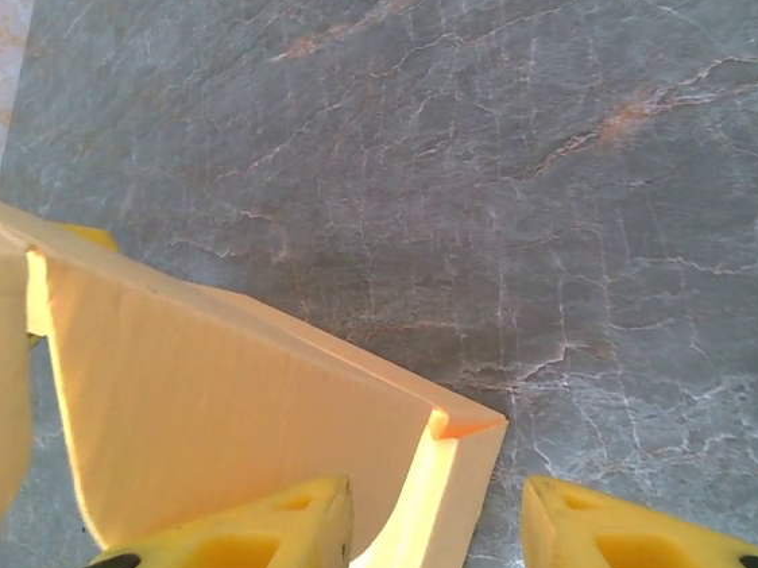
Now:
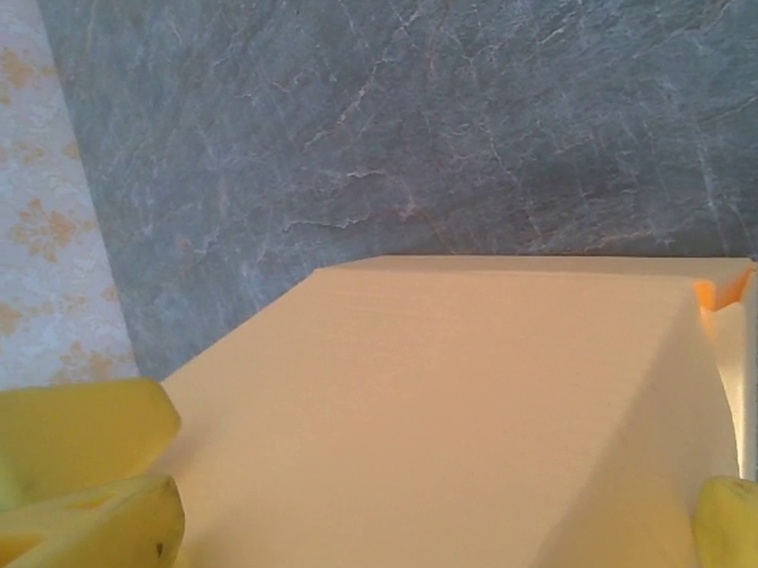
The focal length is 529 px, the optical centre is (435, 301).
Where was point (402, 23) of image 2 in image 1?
[326, 107]
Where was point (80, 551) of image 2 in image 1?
on the gripper
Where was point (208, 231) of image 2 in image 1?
[100, 226]
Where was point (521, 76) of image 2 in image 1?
[397, 175]
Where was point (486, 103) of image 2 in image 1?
[366, 187]
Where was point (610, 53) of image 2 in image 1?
[461, 178]
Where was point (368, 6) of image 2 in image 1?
[306, 86]
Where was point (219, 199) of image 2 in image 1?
[123, 200]
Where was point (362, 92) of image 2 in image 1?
[277, 149]
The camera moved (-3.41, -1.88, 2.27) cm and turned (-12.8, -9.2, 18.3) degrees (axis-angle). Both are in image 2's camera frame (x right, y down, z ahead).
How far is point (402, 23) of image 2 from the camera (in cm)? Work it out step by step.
In image 1: (326, 107)
Lens distortion: small
Corrected for the turn = (326, 107) rotated by (12.8, 9.2, -18.3) degrees = (326, 5)
Disparity in x = 326 − 402 = -76 px
Pixels from centre = 326 − 435 = -109 px
Depth = (focal length × move right − pixels from centre × move ahead) / disparity = (529 × (-3.41) − (-109) × 2.27) / (-76) = (-1803.89 − (-247.43)) / (-76) = -1556.46 / (-76) = 20.5 cm
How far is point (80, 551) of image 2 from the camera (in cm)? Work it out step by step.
In image 1: it moves with the camera, so can't triangulate
Estimated depth ≈ 6.9 cm
